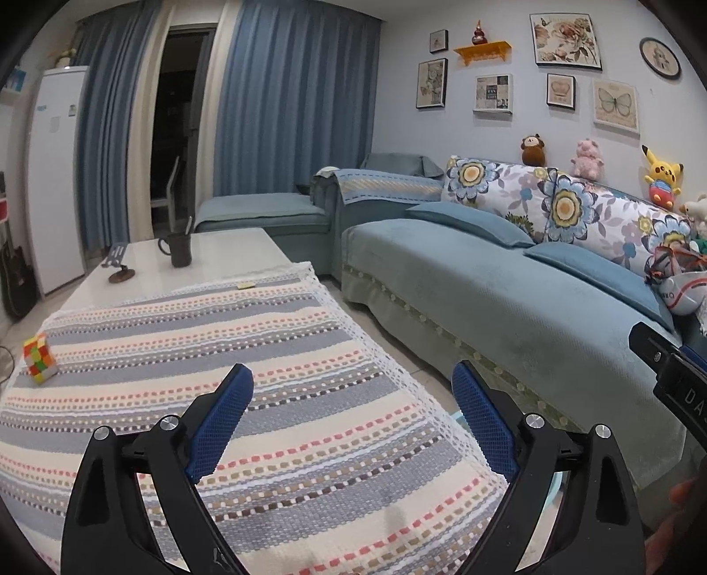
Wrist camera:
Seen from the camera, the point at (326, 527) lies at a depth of 162 millimetres.
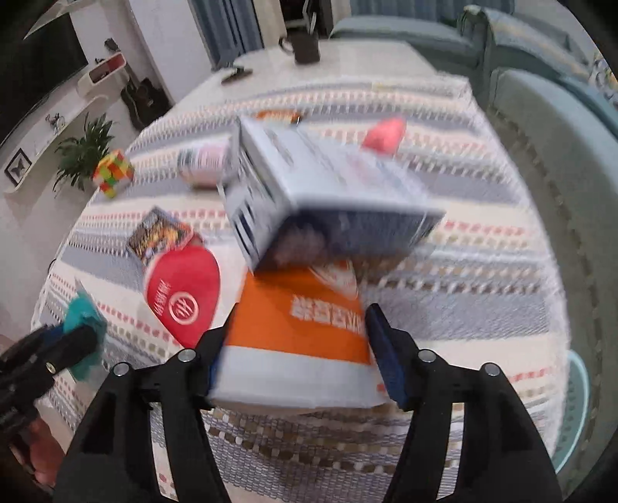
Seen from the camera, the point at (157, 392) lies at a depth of 59 millimetres.
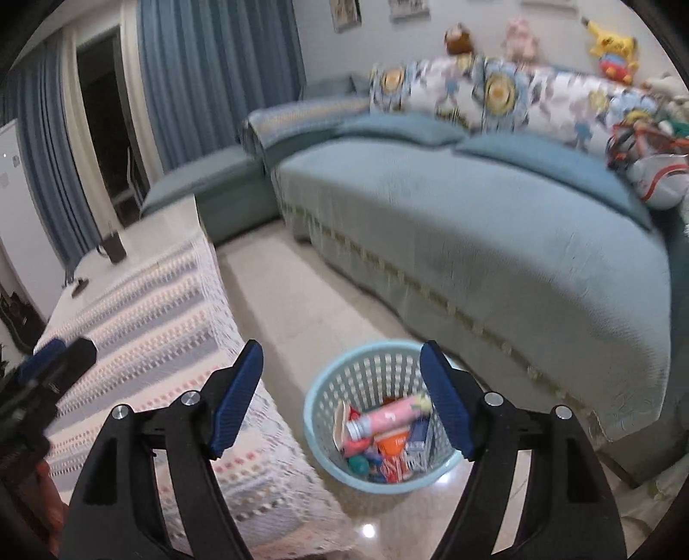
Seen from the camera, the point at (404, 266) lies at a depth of 662 millimetres.
